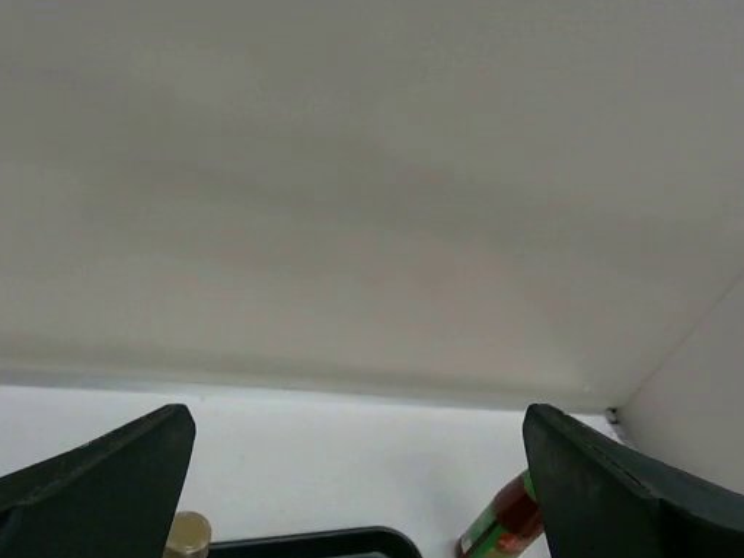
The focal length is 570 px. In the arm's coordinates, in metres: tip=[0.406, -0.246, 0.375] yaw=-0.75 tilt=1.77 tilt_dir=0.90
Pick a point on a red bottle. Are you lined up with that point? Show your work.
Red bottle: at (501, 526)
Spot straight below the gripper: below the image
Gap right in the image ≈ 0.230 m
Gap up in the image ≈ 0.199 m
Image right, in the arm's axes = (cos(yaw), sin(yaw)) = (cos(-0.75), sin(-0.75)) = (0.732, -0.682)
Image up, in the arm's axes = (-sin(yaw), cos(yaw)) = (0.682, 0.732)
Move = gap right × image right + gap up × image up = 0.230 × (0.732, -0.682) + 0.199 × (0.682, 0.732) = (0.304, -0.011) m
Target = tip + move = (0.406, -0.246) + (0.304, -0.011) = (0.710, -0.257) m
Length of the move = √(0.304² + (-0.011)²) = 0.304 m
Lined up (within 0.02 m)? 0.304 ≥ 0.02, so no
